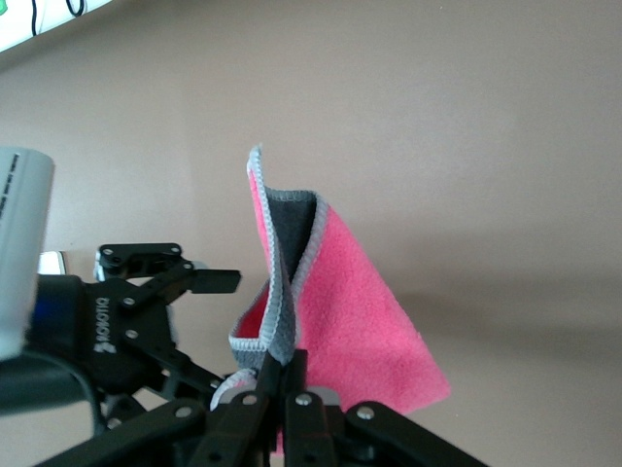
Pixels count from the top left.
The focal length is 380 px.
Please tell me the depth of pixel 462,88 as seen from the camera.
42 cm

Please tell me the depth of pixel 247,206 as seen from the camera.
56 cm

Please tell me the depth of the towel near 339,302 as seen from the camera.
17 cm

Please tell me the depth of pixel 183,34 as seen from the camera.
58 cm

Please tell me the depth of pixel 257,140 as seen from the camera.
54 cm

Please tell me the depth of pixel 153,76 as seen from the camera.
61 cm

